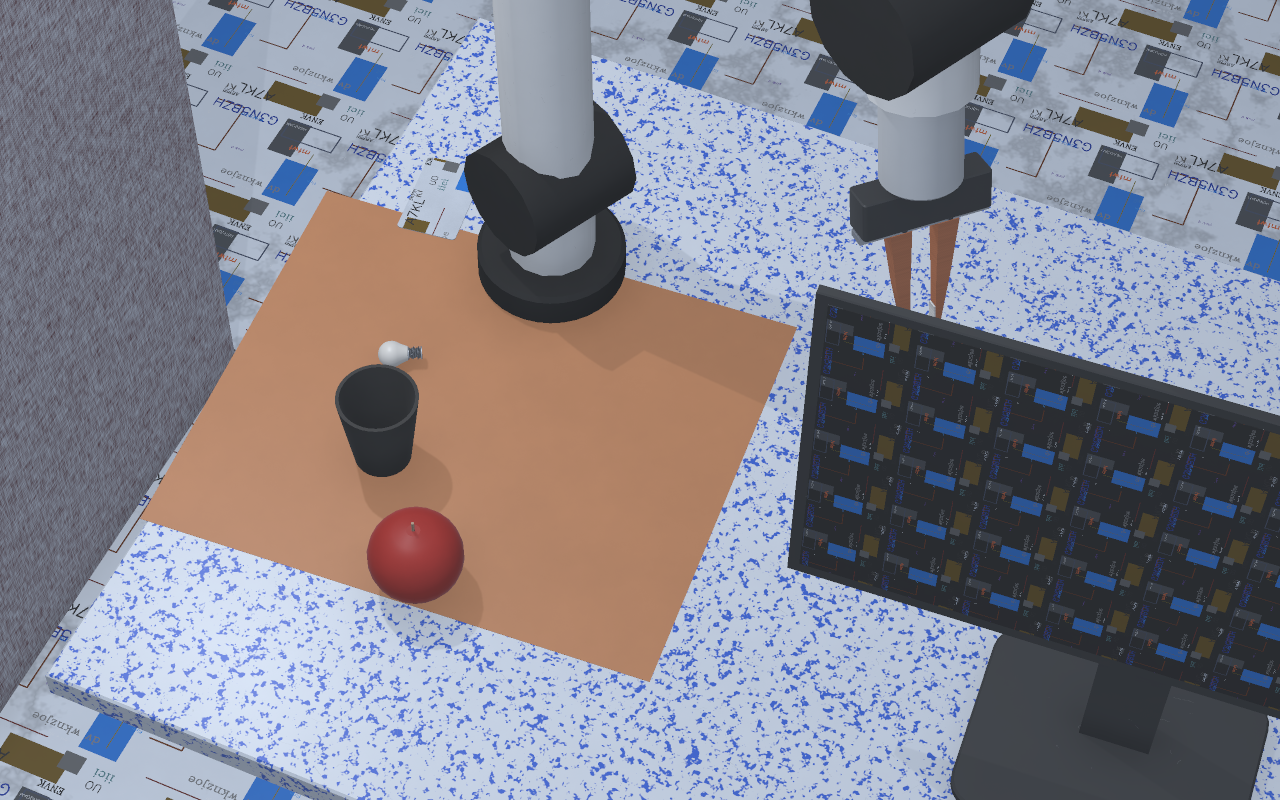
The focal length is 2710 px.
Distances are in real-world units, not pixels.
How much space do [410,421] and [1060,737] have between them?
1.874 feet

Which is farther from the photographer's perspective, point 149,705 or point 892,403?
point 149,705

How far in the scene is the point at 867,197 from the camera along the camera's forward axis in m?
1.815

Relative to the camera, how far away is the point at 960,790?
2.060 m

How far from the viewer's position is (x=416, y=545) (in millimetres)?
2114

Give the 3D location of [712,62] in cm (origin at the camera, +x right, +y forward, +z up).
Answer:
(9.4, 352.3, 43.8)

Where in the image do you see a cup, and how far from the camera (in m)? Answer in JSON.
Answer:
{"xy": [379, 417], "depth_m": 2.247}

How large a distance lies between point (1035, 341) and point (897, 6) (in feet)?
2.330

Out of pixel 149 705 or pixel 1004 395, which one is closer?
pixel 1004 395

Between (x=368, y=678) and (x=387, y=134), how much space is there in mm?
1435

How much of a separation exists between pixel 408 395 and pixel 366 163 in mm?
1247

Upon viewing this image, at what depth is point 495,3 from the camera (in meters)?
2.096

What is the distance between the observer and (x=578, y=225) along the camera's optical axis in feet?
7.430

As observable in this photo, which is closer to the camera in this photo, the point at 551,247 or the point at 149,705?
the point at 149,705

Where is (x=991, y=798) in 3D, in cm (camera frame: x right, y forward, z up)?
(26.6, 205.6, -30.2)

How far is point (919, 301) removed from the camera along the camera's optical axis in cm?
235.4

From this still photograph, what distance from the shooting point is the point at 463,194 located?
7.931ft

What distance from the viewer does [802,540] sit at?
2000mm

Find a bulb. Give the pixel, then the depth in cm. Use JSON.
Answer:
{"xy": [397, 353], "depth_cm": 228.8}
